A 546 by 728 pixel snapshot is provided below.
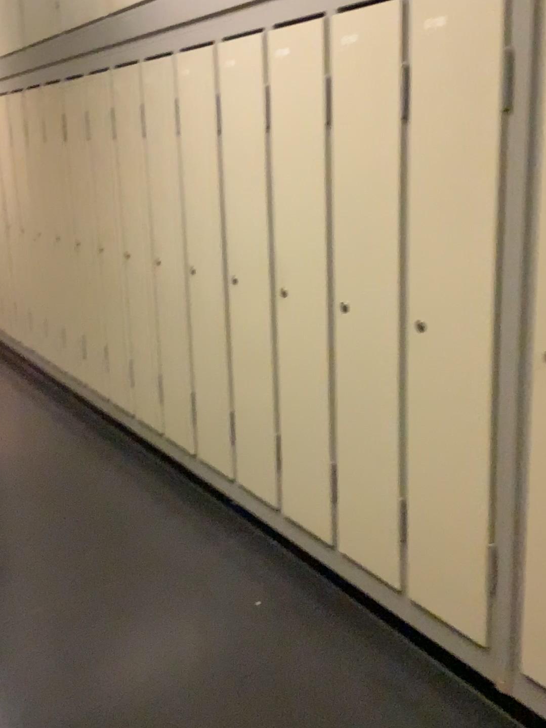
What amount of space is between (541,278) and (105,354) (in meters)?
2.79

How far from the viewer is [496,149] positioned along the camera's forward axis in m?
1.75

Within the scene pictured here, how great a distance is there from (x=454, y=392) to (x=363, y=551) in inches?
27.0

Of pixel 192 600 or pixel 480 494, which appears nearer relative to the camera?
pixel 480 494

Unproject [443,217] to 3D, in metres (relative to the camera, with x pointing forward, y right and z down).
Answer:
(1.92, 0.41, -0.35)

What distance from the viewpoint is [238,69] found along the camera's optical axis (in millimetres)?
2599

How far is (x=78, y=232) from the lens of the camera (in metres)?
4.17

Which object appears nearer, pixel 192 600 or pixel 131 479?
pixel 192 600

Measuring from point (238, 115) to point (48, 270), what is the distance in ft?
7.89

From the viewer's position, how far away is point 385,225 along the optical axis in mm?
2105

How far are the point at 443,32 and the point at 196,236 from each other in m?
1.43

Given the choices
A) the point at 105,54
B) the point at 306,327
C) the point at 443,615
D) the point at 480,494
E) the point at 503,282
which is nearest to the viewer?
the point at 503,282

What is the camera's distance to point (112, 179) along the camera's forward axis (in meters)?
3.66

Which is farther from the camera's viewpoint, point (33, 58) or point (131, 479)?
point (33, 58)

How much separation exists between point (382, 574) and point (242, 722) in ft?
1.88

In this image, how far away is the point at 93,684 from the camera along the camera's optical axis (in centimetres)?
223

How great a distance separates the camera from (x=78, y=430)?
166 inches

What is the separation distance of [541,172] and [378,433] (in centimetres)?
90

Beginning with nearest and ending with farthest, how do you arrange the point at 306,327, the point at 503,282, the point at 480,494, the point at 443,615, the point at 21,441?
the point at 503,282 < the point at 480,494 < the point at 443,615 < the point at 306,327 < the point at 21,441

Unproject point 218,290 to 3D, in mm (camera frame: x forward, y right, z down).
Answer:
(2955, -198, -273)

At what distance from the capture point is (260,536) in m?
3.03

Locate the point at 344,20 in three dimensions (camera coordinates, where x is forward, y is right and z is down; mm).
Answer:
(2104, 190, -916)

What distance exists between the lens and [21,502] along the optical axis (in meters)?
3.37
